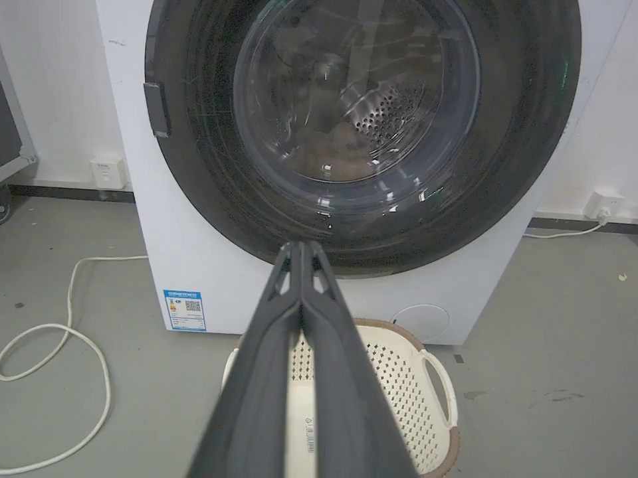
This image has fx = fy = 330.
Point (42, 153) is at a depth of 100.4 centimetres.
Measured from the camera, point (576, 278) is 96.4 centimetres away.
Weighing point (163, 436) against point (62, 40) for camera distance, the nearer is point (163, 436).
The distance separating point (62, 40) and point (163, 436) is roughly 102.2 centimetres.
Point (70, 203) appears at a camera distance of 107.4 centimetres.
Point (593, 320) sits 82.8 centimetres from the camera.
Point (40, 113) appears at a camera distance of 93.1 centimetres.
